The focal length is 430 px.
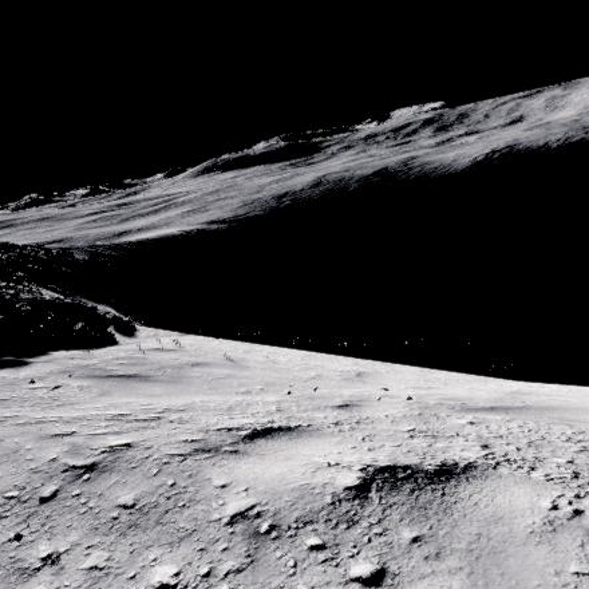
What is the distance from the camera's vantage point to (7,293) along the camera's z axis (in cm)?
827

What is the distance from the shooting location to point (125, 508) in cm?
161

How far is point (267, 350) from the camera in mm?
8213

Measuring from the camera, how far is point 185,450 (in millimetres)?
2070

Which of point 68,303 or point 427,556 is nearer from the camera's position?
point 427,556

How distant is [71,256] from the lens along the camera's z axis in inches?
1502

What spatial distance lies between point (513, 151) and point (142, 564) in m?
89.5

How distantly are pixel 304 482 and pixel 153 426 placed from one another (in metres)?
1.41

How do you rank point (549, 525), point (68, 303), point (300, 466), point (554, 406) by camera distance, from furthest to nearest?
1. point (68, 303)
2. point (554, 406)
3. point (300, 466)
4. point (549, 525)

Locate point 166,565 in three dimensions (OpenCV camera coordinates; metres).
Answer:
(-0.44, 0.93, 1.33)

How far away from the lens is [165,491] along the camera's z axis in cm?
169

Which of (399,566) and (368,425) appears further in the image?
(368,425)

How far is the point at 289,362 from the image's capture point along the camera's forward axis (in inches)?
285

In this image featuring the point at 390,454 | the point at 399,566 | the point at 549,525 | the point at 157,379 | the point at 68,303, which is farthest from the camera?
the point at 68,303

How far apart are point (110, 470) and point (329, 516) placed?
3.47 feet

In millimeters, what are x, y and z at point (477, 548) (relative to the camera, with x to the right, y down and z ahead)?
(584, 822, 1344)

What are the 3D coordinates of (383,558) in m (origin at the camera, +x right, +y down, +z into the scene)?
(0.29, 0.86, 1.32)

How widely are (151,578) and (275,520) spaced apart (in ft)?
1.54

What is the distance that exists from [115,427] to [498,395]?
4.46 meters

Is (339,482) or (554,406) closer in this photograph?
(339,482)

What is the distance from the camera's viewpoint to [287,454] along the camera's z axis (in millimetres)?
2056

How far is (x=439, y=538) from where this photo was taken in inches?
54.6

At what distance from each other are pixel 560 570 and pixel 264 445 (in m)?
1.38
